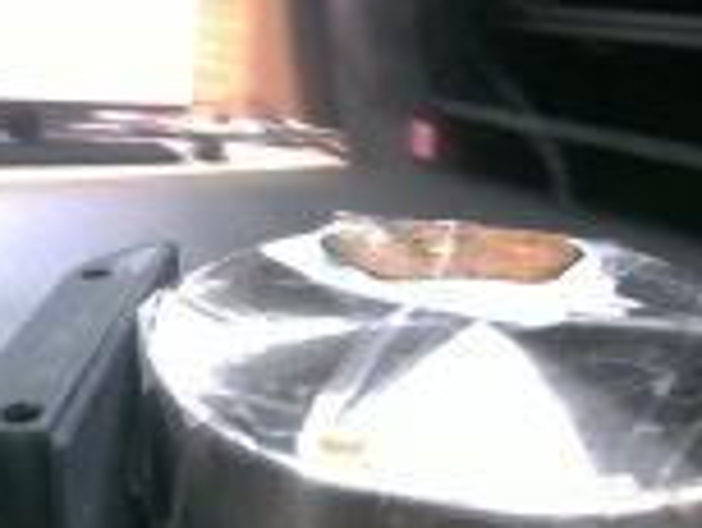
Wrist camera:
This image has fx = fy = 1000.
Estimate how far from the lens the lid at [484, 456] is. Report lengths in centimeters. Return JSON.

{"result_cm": 7.1}

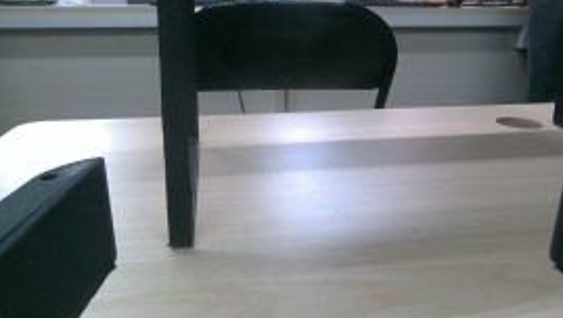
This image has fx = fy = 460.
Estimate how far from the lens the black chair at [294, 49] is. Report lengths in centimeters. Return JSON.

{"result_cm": 77.9}

